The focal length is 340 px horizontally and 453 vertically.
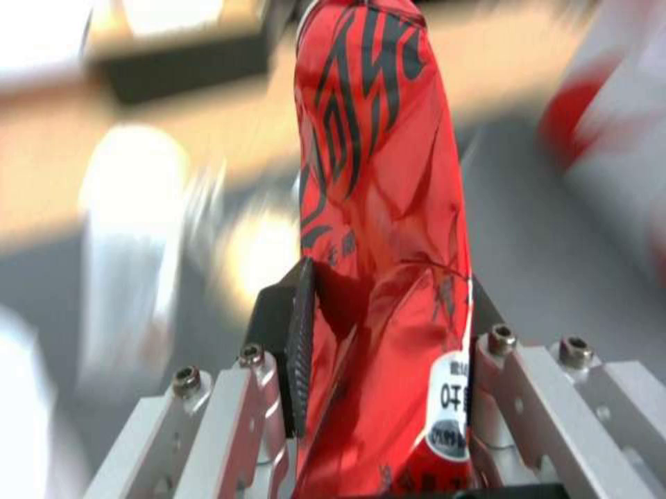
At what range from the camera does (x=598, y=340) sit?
0.324 m

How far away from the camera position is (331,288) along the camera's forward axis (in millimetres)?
123

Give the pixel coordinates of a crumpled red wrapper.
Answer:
(378, 229)

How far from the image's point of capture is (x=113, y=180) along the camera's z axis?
0.291m

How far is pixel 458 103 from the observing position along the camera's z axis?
513mm

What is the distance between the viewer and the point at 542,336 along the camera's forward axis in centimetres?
32.4

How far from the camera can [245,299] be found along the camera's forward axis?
0.301 meters
